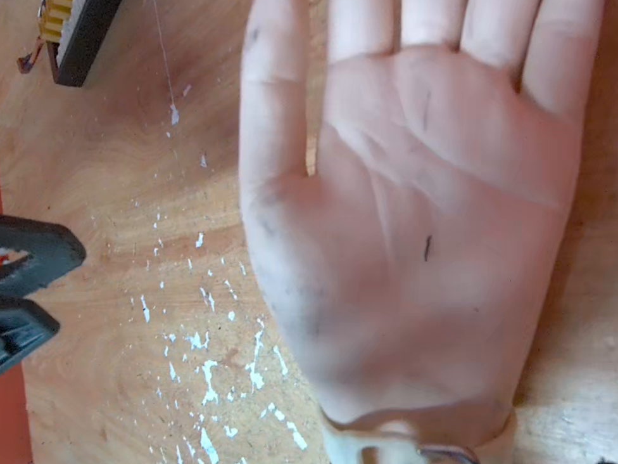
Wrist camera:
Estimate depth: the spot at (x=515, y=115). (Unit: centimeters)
Somewhere near 10.1 centimeters.
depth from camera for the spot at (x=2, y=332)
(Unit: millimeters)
144 millimeters.
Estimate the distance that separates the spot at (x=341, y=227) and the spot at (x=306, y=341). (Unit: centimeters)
Approximately 2.9 centimeters.
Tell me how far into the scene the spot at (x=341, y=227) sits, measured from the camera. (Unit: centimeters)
Roughly 10.9 centimeters.
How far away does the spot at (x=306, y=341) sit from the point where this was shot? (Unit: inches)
Maybe 4.4 inches.
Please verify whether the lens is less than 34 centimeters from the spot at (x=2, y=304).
Yes.
